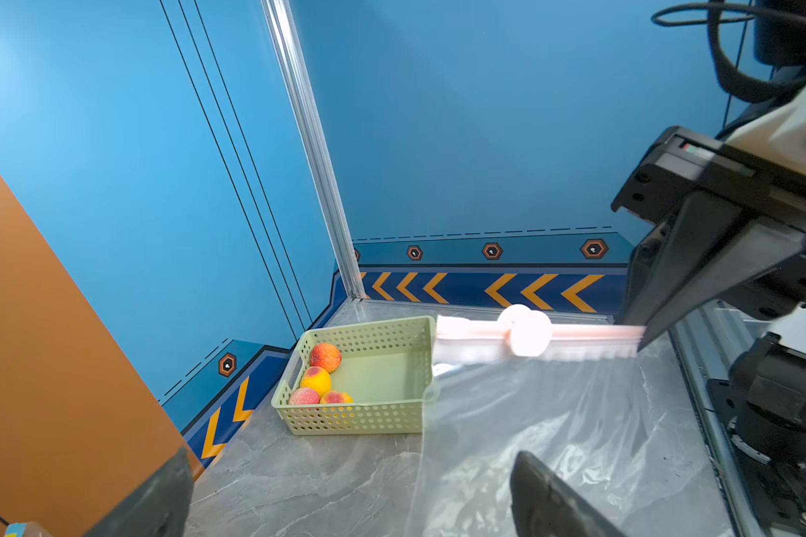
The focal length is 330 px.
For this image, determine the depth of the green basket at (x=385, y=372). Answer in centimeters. 68.7cm
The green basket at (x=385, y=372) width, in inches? 11.7in
